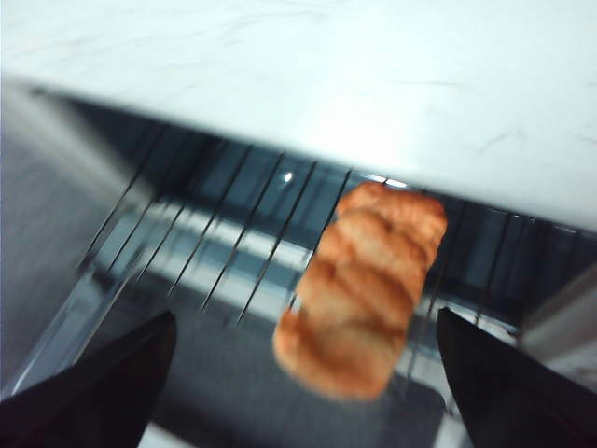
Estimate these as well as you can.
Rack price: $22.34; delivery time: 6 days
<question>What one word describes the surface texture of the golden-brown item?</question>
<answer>Bumpy</answer>
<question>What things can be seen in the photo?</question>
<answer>Bread, a wire rack, a pale marbled surface, dark gripper fingers</answer>
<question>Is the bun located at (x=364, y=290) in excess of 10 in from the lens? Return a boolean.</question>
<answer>false</answer>
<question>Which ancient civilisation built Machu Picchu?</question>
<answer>Machu Picchu was built by the Inca.</answer>
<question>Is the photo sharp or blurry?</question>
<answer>The photo is blurry, with much of it out of focus.</answer>
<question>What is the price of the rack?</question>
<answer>The rack costs $22.34.</answer>
